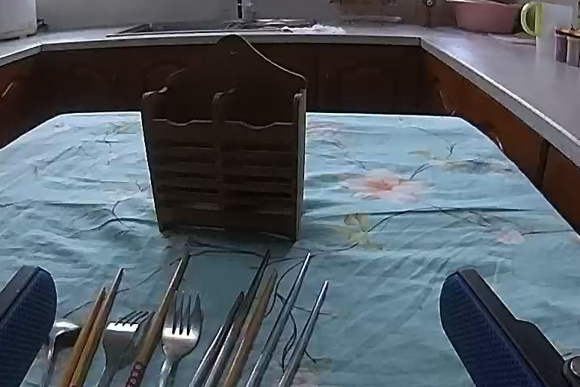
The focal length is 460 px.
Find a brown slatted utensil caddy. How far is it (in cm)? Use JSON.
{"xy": [226, 127], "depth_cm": 38.2}
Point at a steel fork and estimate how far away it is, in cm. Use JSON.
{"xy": [122, 334], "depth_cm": 28.6}
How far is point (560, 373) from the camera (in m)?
0.063
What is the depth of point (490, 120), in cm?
79.7
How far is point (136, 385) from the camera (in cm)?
24.3
